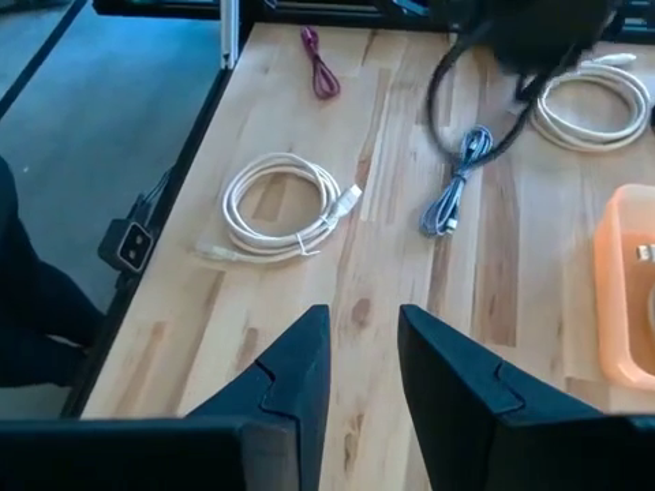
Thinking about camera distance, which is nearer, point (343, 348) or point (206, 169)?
point (343, 348)

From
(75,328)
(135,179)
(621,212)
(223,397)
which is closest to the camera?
(223,397)

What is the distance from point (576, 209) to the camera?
1.606ft

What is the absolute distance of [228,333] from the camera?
460 mm

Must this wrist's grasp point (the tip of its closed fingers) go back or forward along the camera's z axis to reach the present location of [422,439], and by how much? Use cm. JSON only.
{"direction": "back", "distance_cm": 2.3}

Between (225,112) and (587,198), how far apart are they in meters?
0.468

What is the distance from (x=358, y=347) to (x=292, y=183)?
0.216 m

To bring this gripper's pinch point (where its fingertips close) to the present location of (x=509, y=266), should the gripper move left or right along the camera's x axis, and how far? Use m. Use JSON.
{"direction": "right", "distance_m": 0.181}

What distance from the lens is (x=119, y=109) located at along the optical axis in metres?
1.875

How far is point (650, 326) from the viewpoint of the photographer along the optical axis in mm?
409

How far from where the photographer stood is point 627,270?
0.439m

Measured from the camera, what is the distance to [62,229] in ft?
5.244

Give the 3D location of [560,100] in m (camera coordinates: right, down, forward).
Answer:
(0.300, -0.187, 0.566)

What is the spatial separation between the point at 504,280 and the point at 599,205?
0.148 meters

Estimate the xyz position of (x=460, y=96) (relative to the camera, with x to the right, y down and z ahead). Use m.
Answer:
(0.176, -0.198, 0.585)

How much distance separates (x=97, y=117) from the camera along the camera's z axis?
186.1 cm

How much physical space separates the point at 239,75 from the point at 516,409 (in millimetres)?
664

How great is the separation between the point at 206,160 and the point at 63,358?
0.898 metres

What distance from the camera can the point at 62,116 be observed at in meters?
1.893

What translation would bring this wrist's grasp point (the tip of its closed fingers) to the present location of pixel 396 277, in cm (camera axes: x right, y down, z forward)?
(6.3, 1.5, 36.3)

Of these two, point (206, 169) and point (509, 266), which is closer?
point (509, 266)

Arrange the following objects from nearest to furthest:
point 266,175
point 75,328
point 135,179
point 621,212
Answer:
point 621,212 → point 266,175 → point 75,328 → point 135,179

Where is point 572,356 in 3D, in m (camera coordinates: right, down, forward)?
(0.232, 0.105, 0.416)

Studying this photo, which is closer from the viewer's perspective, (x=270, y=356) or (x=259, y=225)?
(x=270, y=356)

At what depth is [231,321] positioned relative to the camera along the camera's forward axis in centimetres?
46.6

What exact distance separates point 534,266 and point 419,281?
121mm

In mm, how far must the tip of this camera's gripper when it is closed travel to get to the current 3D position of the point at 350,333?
346
